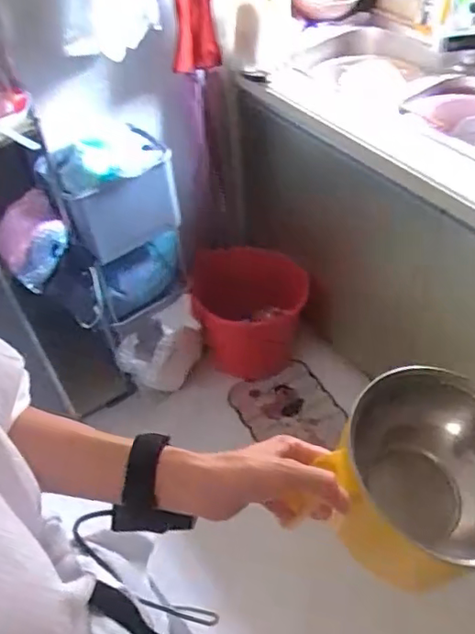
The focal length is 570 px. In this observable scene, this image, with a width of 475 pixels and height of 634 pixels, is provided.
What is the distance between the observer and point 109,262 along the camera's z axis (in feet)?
4.339

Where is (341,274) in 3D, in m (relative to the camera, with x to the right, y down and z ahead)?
(0.281, -0.114, 1.535)

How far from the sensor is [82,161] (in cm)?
121.9

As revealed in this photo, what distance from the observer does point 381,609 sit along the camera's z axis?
3.585 feet

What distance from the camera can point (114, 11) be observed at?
1167mm

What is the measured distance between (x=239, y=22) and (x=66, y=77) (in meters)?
0.398

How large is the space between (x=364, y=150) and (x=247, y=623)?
3.319 ft

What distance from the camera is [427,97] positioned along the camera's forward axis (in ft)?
4.357

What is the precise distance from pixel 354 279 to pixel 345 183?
286 millimetres

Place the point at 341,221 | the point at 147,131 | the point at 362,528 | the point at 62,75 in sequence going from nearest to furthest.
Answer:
the point at 362,528 → the point at 62,75 → the point at 147,131 → the point at 341,221

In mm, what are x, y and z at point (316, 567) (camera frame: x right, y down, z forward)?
(161, 506, 1162)

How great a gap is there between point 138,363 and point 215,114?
2.253 feet

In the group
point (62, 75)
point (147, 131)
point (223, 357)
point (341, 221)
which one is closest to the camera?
point (62, 75)

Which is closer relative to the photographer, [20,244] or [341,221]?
[20,244]

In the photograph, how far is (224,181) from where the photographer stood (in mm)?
1602

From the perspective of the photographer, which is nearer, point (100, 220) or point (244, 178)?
point (100, 220)

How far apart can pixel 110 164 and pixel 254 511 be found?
800 mm

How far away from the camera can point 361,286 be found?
4.907 ft

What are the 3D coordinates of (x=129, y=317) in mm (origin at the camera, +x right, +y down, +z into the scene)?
(-279, 2, 1485)

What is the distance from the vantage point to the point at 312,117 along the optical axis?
127.0cm

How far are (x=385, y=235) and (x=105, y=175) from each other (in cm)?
65.4

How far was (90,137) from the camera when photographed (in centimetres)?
121.4
